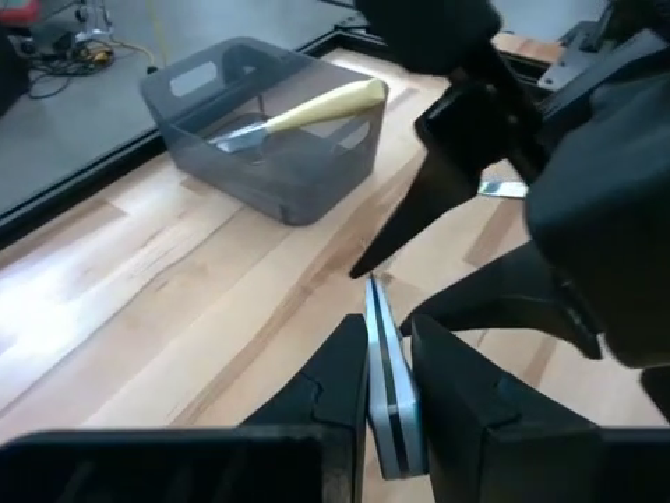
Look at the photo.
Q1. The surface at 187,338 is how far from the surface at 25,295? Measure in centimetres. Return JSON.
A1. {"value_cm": 13.7}

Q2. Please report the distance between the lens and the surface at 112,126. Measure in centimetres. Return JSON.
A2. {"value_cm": 214.6}

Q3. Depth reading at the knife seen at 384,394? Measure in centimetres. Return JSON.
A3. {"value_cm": 8.1}

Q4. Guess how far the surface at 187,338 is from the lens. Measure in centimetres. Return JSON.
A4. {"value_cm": 31.5}

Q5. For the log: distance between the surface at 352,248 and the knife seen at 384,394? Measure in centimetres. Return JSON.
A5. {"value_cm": 29.2}

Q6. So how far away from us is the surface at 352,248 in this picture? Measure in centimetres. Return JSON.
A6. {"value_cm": 37.1}

